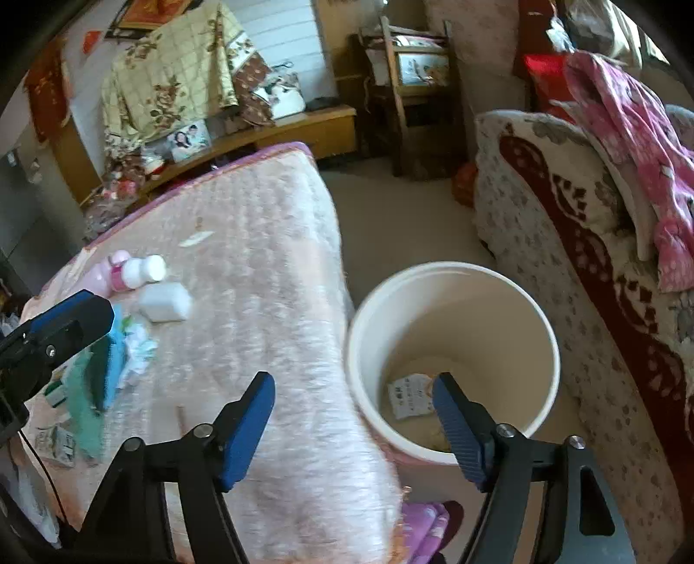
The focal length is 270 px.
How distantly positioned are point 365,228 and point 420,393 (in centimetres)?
78.9

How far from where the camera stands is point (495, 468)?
59mm

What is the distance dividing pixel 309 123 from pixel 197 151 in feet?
2.280

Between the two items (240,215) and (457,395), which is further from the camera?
(240,215)

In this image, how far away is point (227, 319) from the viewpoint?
0.255 metres

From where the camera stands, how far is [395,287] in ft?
1.172

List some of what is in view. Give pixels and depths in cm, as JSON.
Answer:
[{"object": "cream bin", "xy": [451, 303], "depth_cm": 40.7}, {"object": "bottles", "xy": [139, 269], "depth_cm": 30.6}, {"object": "paper packet", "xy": [410, 397], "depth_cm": 47.9}]

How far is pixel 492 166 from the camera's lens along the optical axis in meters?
0.616

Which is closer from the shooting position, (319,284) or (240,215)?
(319,284)

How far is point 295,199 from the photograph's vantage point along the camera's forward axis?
392mm

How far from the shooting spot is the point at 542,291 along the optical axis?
55.2cm

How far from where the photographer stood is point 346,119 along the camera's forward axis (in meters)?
1.144

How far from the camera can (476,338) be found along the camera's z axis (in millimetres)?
433

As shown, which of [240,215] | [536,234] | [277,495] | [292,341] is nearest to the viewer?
[277,495]

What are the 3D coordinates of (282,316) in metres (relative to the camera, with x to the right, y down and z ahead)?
(-0.063, 0.007, 0.245)

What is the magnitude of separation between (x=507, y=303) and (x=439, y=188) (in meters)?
1.064

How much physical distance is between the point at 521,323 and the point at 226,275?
400mm

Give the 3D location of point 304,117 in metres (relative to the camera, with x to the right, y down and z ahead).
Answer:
(-0.241, -1.023, 1.156)
